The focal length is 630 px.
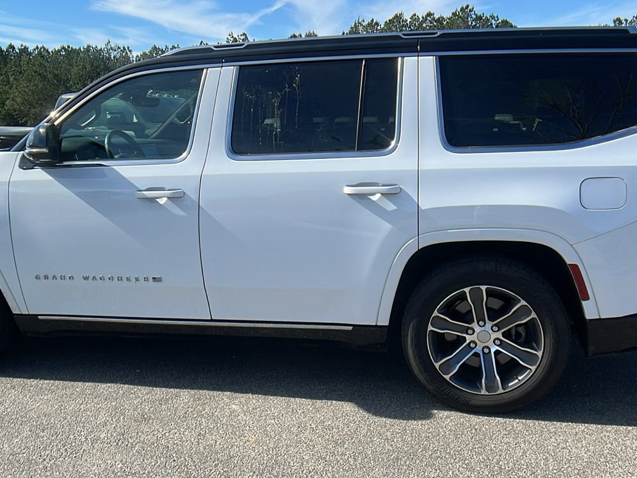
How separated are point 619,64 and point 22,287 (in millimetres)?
3548

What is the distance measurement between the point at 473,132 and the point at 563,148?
444 mm

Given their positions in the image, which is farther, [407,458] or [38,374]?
[38,374]

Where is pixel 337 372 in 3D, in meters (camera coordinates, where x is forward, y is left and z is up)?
(4.02, -0.12, -0.85)

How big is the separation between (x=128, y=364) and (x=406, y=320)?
6.42 feet

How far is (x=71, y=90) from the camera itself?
59.4m

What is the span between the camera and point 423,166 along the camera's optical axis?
3.26 metres

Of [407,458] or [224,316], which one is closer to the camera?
[407,458]

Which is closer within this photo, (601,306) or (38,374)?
(601,306)

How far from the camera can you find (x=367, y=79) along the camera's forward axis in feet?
11.3

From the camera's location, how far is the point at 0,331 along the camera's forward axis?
3.93 meters

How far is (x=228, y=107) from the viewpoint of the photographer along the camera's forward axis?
3560mm

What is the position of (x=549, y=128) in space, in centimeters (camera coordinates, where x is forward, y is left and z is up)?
(326, -117, 56)

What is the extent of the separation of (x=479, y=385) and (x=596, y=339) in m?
0.63

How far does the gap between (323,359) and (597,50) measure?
2445 millimetres

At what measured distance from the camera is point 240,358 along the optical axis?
424 centimetres

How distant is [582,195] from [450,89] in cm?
86

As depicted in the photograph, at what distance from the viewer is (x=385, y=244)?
10.8 feet

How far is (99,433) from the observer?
3.25 metres

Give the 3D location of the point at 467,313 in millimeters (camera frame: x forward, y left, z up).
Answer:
(3403, -795, -398)

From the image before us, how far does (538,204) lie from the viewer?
123 inches
